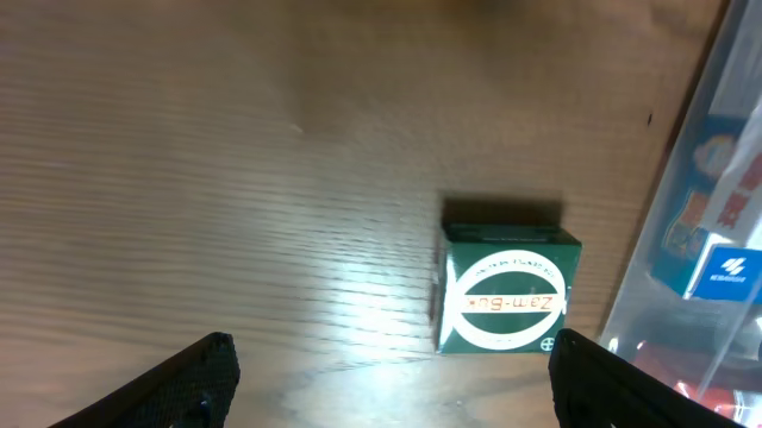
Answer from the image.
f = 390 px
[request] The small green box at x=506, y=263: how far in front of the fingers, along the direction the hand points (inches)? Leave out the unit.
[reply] 3.1
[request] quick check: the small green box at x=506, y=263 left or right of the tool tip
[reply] right
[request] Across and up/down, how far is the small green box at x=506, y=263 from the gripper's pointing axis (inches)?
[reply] right 2.3, down 1.0
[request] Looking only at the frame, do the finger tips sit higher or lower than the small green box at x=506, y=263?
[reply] lower
